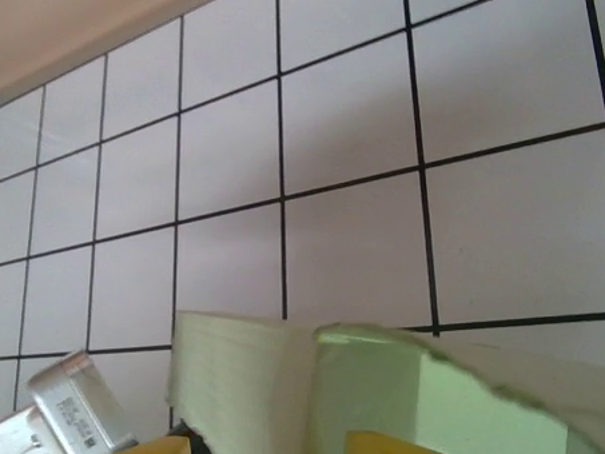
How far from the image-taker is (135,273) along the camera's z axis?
0.434 m

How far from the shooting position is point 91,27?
54.3 cm

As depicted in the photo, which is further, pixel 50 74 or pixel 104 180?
pixel 50 74

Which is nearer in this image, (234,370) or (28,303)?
(234,370)

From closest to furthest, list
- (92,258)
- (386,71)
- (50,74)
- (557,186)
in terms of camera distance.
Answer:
(557,186) → (386,71) → (92,258) → (50,74)

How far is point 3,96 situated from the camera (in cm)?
61.7

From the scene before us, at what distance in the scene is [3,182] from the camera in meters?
0.568

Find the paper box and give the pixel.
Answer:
[362,382]

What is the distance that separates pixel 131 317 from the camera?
42.3cm

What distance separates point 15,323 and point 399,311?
39.0 centimetres

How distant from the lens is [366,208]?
34.8cm

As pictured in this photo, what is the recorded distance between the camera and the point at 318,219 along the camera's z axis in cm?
36.3

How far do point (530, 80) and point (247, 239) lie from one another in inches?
8.08

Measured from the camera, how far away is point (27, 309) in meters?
0.492

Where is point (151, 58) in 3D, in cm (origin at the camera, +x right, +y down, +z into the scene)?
(-14.1, -15.7, 49.2)

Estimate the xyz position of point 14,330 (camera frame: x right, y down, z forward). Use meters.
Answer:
(-0.288, 0.103, 0.495)

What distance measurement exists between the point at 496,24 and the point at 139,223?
30.2 cm

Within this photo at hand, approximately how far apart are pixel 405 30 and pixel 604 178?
0.161m
